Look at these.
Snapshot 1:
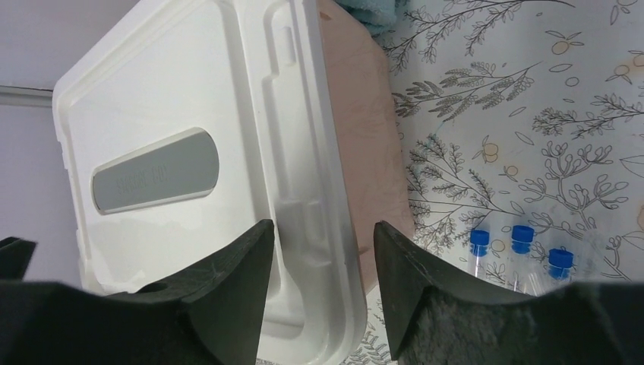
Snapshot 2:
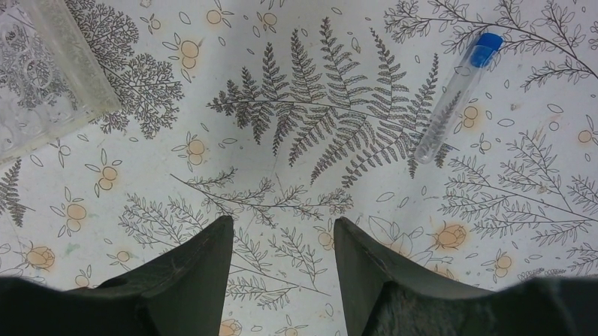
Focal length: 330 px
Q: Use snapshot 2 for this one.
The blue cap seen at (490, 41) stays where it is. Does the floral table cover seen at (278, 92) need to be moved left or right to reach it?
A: right
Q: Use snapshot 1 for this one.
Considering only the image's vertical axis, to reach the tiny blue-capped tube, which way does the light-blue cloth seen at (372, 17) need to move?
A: down
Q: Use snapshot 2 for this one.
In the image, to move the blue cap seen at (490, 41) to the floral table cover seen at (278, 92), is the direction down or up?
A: down
